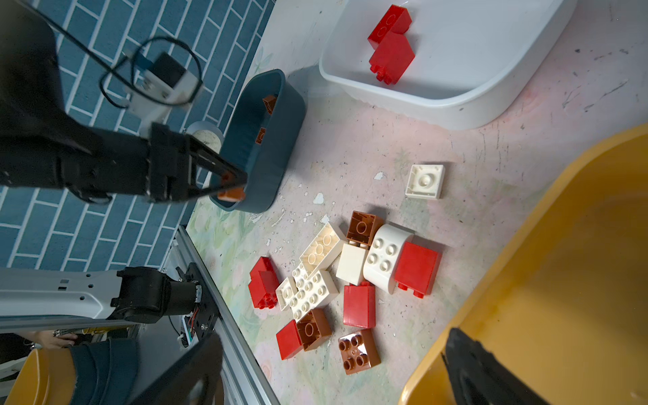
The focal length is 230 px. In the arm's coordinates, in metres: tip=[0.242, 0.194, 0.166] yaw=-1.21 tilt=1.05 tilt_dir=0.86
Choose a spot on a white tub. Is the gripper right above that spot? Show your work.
White tub: pixel (482, 44)
Where the gripper would land: (436, 325)
Offset right in the picture: about 0.094 m
Offset up in the picture: about 0.252 m
Picture right, in the arm's axes = (cos(yaw), sin(yaw)) = (cos(-1.21), sin(-1.21)) = (0.353, -0.936)
Picture up, in the arm's axes = (-sin(yaw), cos(yaw)) = (0.936, 0.353)
Move = offset right * picture right + offset up * picture up = 0.094 * (0.353, -0.936) + 0.252 * (0.936, 0.353) = (0.269, 0.001) m
Target = tip + move = (0.242, 0.194) + (0.269, 0.001) = (0.511, 0.195) m
Length of the move = sqrt(0.269^2 + 0.001^2) = 0.269 m
Lined up (within 0.02 m)? 0.269 >= 0.02, so no
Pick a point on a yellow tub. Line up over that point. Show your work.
Yellow tub: pixel (554, 309)
Where the gripper would land: (436, 325)
Offset right in the picture: about 0.082 m
Offset up in the picture: about 0.011 m
Picture right, in the arm's axes = (cos(yaw), sin(yaw)) = (cos(-1.21), sin(-1.21)) = (0.353, -0.936)
Picture up, in the arm's axes = (-sin(yaw), cos(yaw)) = (0.936, 0.353)
Move = offset right * picture right + offset up * picture up = 0.082 * (0.353, -0.936) + 0.011 * (0.936, 0.353) = (0.039, -0.073) m
Target = tip + move = (0.242, 0.194) + (0.039, -0.073) = (0.281, 0.121) m
Length of the move = sqrt(0.039^2 + (-0.073)^2) = 0.083 m
Lined up before the move (within 0.02 m)? 0.083 >= 0.02, so no
